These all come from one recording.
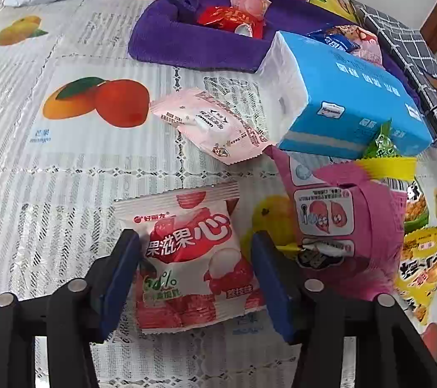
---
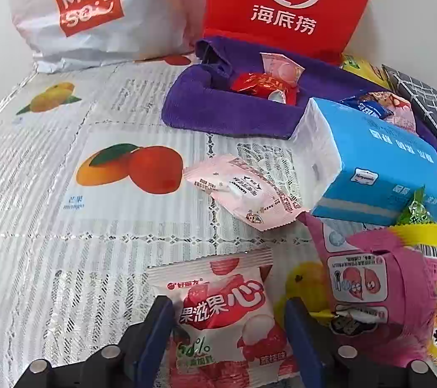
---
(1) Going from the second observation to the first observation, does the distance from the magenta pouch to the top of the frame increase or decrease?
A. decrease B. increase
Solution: A. decrease
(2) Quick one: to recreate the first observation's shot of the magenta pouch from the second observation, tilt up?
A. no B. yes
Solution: A. no
